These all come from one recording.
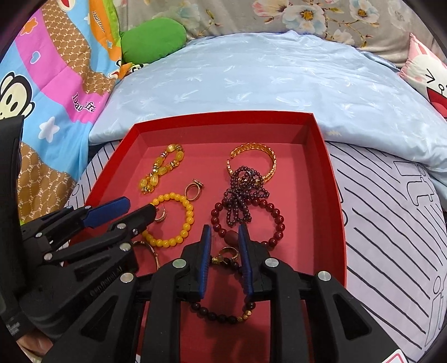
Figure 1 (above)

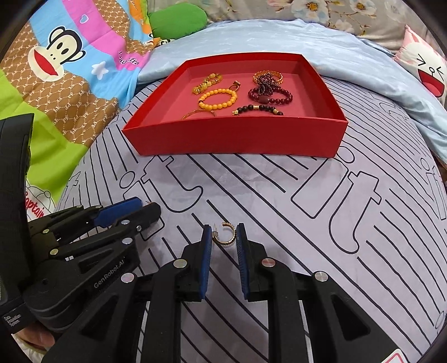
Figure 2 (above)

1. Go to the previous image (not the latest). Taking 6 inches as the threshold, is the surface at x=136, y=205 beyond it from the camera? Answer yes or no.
Yes
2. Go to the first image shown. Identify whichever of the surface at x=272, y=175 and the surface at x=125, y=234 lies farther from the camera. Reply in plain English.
Looking at the surface at x=272, y=175 and the surface at x=125, y=234, the one further back is the surface at x=272, y=175.
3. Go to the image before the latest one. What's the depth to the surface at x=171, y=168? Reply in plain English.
The camera's distance to the surface at x=171, y=168 comes out to 8.5 inches.
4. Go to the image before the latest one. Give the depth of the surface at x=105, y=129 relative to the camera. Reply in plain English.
The z-distance from the camera to the surface at x=105, y=129 is 10.5 inches.
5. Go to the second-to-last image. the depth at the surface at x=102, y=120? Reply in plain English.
The surface at x=102, y=120 appears at a camera distance of 11.6 inches.
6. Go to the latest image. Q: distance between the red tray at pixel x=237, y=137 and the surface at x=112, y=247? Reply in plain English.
The 3D distance between the red tray at pixel x=237, y=137 and the surface at x=112, y=247 comes to 5.5 inches.
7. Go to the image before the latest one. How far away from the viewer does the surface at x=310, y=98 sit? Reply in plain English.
The surface at x=310, y=98 sits 8.4 inches from the camera.
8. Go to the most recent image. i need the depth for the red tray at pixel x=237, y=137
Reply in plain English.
From the lens, the red tray at pixel x=237, y=137 is about 6.3 inches away.
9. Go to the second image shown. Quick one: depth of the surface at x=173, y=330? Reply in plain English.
The camera is separated from the surface at x=173, y=330 by 1.6 inches.
